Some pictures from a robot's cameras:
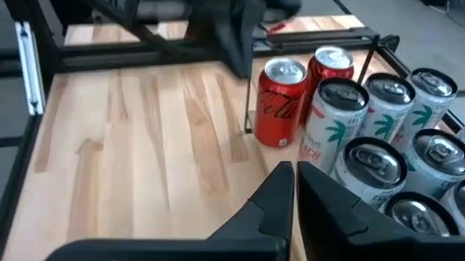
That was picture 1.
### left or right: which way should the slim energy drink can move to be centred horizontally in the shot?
left

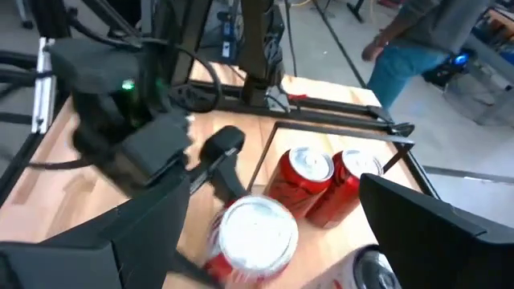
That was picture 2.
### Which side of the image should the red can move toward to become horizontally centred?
left

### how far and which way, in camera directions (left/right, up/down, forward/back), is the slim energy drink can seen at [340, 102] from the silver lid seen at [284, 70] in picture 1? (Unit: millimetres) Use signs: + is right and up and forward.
[+52, -47, -82]

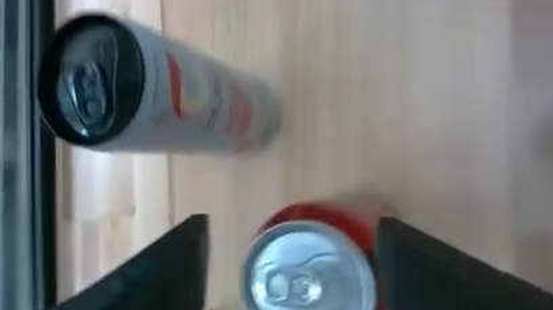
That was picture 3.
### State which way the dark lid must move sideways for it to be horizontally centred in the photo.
right

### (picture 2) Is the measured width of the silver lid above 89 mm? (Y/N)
N

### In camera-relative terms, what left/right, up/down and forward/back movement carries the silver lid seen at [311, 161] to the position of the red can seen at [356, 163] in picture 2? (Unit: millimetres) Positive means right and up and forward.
[+59, -3, +21]

